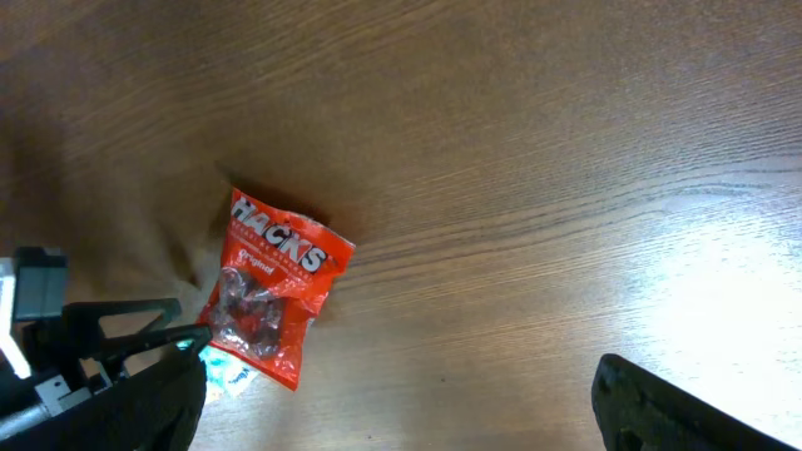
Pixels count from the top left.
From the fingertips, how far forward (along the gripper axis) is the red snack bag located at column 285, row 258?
0.208m.
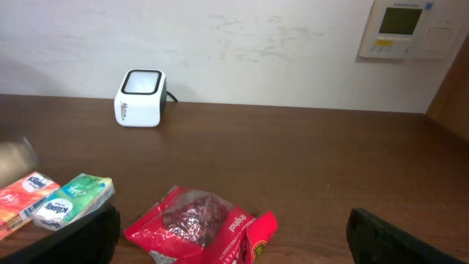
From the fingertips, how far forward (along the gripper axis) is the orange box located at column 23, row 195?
0.150m.
